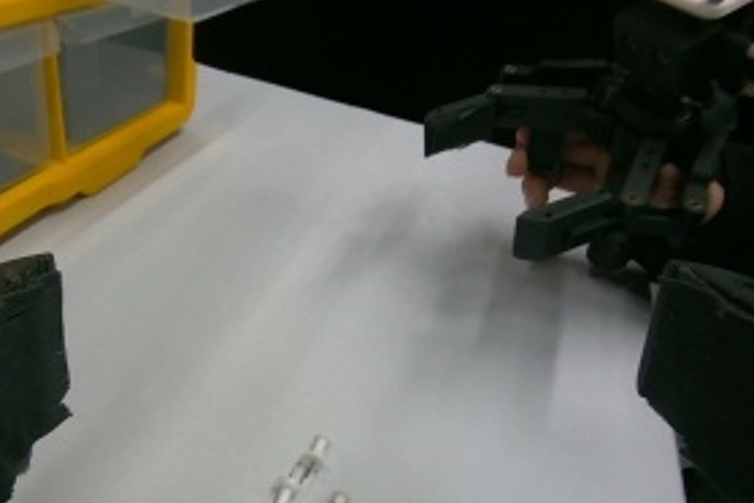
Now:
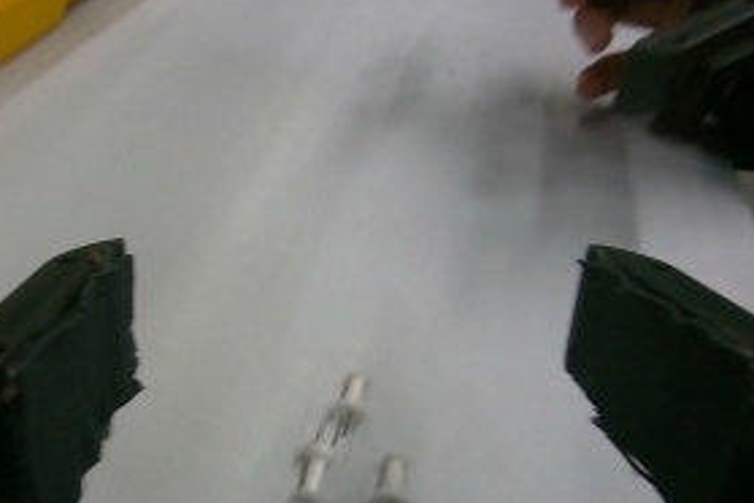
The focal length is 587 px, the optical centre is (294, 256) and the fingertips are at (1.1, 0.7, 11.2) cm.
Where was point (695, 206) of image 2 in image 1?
[612, 337]
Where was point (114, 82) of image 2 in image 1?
[173, 213]
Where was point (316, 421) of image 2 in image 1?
[290, 466]
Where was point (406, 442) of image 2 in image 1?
[352, 486]
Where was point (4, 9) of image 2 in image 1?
[101, 157]
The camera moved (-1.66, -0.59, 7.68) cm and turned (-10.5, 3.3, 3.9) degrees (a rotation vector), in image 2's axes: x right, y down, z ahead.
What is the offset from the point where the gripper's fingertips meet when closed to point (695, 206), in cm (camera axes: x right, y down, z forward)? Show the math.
In image 1: (612, 337)
Lens distortion: small
With the camera's turn undone = (612, 337) rotated by (10.5, -3.3, -3.9) degrees = (569, 208)
Shift in x = 569 - 695 = -126 px
Pixels from centre = 569 - 294 = 275 px
Depth = (focal length × move right - pixels from centre × move ahead) / shift = (587 × (-1.66) - 275 × 7.68) / (-126) = (-974.42 - 2112) / (-126) = -3086.42 / (-126) = 24.5 cm
Right of the camera ≈ 17.0 cm
Down from the camera ≈ -2.1 cm
From the fingertips = (right, down, depth) - fingertips = (17.0, -2.1, 24.5) - (1.1, 0.7, 11.2) = (15.9, -2.8, 13.3) cm
Is that point where the fingertips would close? no
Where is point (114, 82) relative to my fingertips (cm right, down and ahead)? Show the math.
In image 1: (173, 213)
Lens distortion: small
With the camera's turn undone = (173, 213) rotated by (10.5, -3.3, -3.9) degrees = (126, 111)
Shift in y = 111 - 82 = 29 px
Pixels from centre = 111 - 256 = -145 px
Depth = (focal length × move down - pixels from centre × move ahead) / shift = (587 × (-0.59) - (-145) × 7.68) / 29 = (-346.33 - (-1113.6)) / 29 = 767.27 / 29 = 26.5 cm
Right of the camera = (x - centre x) × depth / focal length = (114 - 294) × 26.5 / 587 = -8.1 cm
Down from the camera = (y - centre y) × depth / focal length = (82 - 256) × 26.5 / 587 = -7.9 cm
From the fingertips = (right, down, depth) - fingertips = (-8.1, -7.9, 26.5) - (1.1, 0.7, 11.2) = (-9.2, -8.6, 15.3) cm
Is that point where the fingertips would close? no
